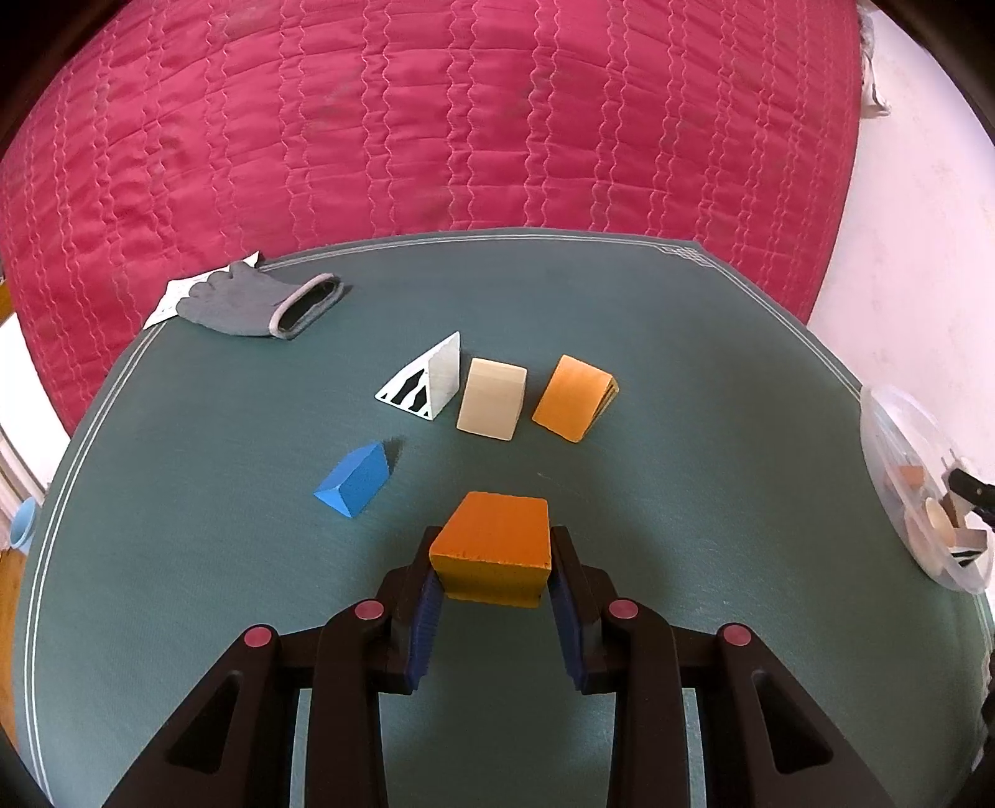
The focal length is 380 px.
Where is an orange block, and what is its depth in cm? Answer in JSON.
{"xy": [489, 554], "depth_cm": 9.2}
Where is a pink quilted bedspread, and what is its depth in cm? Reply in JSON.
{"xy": [405, 124], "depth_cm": 32.9}
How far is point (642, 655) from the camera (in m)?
0.064
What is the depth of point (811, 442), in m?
0.213
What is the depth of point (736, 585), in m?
0.144
